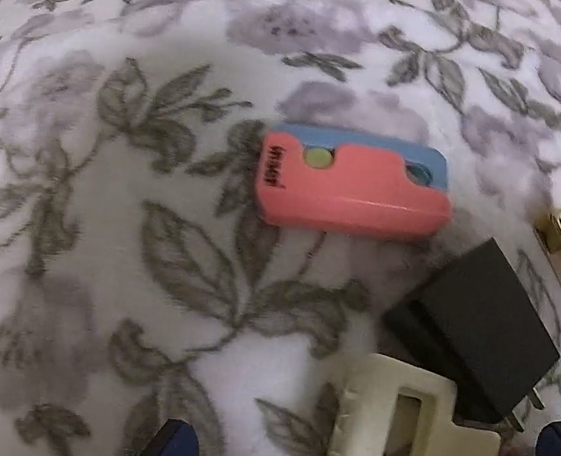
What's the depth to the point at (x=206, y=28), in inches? around 7.6 inches
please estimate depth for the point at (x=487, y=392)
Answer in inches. around 4.1 inches
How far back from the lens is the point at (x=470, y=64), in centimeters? around 19.6 centimeters
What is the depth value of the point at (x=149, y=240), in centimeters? around 15.1 centimeters
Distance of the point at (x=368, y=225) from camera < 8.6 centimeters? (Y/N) N
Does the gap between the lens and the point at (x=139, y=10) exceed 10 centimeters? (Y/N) Y
